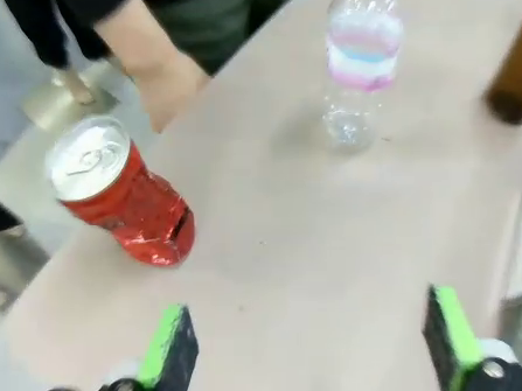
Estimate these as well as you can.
Question: Can I get the width of the red can? (Unit: mm) Number only.
Answer: 44

Question: What distance separates the red can from the camera? (Unit: mm) Number only.
Answer: 206

